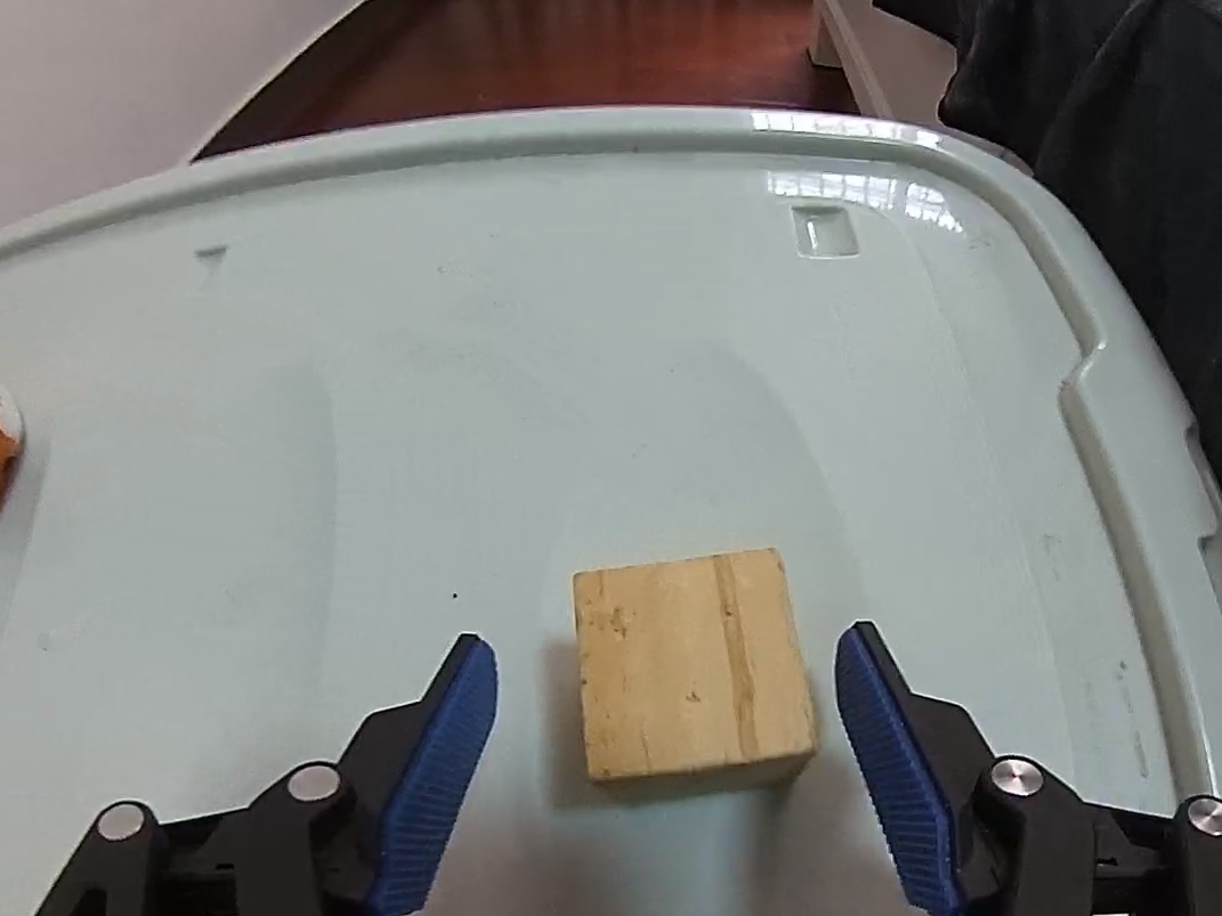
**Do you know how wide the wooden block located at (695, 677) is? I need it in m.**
0.035

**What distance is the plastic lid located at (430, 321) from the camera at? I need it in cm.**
19.4

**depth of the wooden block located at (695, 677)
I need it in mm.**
104

